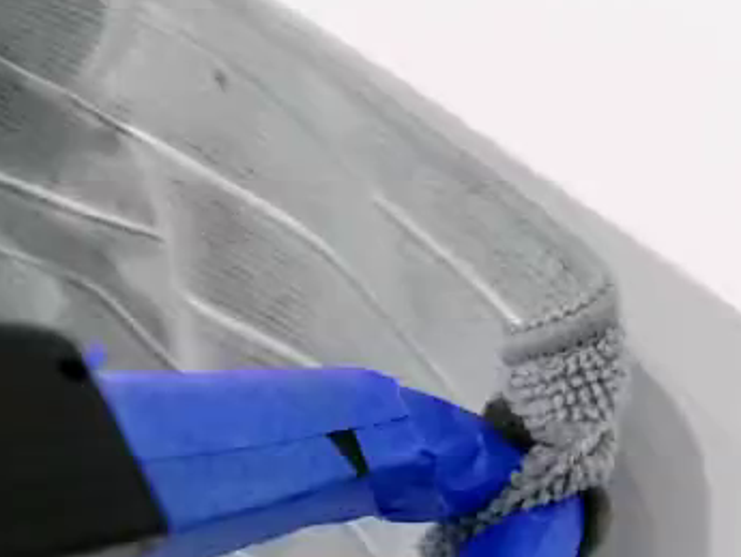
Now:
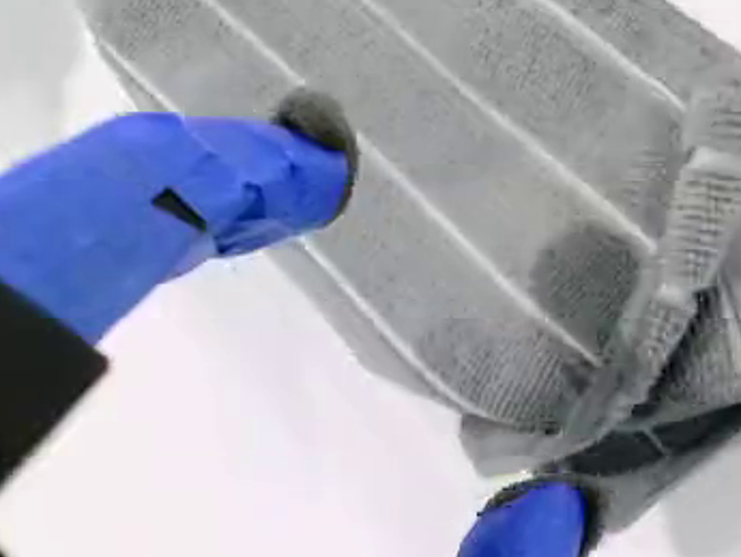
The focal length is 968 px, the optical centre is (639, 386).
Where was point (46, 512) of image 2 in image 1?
out of view
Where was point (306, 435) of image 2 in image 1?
out of view
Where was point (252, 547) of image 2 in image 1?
out of view
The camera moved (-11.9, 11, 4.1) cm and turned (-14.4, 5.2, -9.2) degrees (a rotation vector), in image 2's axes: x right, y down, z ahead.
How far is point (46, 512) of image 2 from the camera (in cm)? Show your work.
Match in image 1: out of view, so can't triangulate
Depth ~ 34.4 cm
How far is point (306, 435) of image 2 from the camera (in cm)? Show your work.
Match in image 1: out of view, so can't triangulate
Depth ~ 27.0 cm
